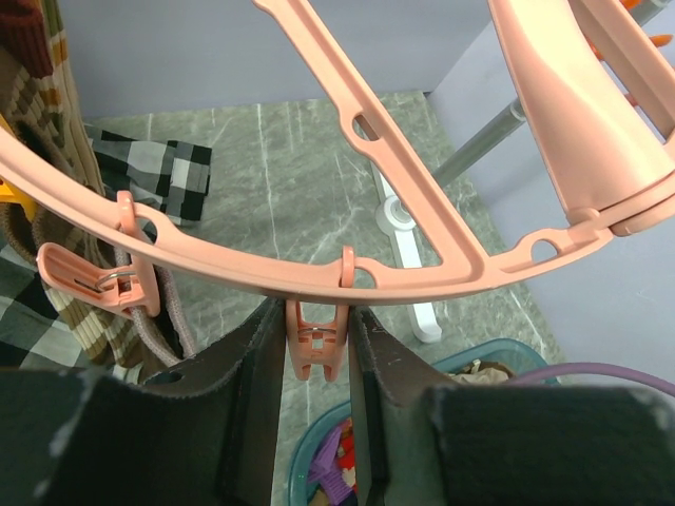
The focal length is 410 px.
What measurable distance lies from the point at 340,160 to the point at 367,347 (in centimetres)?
55.1

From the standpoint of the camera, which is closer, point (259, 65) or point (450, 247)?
point (450, 247)

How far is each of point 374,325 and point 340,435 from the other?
1.204 feet

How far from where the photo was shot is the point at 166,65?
0.48 m

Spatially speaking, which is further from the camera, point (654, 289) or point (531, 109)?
point (654, 289)

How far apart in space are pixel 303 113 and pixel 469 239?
55.1 cm

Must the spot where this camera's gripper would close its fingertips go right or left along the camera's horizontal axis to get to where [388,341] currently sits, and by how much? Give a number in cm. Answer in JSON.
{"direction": "right", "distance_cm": 1.9}

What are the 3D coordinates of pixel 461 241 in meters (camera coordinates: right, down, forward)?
(0.039, -0.004, 0.130)

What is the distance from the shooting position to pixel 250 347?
94 mm

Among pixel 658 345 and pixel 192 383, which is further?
pixel 658 345

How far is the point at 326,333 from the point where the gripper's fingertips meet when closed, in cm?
1.5

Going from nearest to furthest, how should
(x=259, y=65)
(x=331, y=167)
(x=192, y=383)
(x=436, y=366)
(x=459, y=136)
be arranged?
1. (x=192, y=383)
2. (x=436, y=366)
3. (x=259, y=65)
4. (x=331, y=167)
5. (x=459, y=136)

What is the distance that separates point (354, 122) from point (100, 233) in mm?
93

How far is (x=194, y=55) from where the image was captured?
47.9cm

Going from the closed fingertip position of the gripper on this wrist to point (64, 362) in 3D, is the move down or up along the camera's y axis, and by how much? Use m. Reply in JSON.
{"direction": "down", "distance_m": 0.081}

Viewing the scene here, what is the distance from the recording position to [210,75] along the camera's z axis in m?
0.52

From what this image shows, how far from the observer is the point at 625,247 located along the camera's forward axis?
566mm

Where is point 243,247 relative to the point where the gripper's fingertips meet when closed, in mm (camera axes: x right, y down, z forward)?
(-109, -28, 361)

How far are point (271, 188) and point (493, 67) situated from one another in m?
0.42

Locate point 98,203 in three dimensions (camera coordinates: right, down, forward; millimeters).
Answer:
(-64, -14, 110)

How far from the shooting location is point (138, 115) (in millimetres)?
521

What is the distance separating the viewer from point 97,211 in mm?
108

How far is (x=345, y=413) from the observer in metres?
0.40

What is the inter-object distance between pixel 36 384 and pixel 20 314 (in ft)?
1.47

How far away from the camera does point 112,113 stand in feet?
1.65

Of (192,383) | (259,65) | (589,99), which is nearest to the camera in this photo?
(192,383)

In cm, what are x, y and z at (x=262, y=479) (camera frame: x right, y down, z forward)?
(-1.7, 5.0, 9.2)
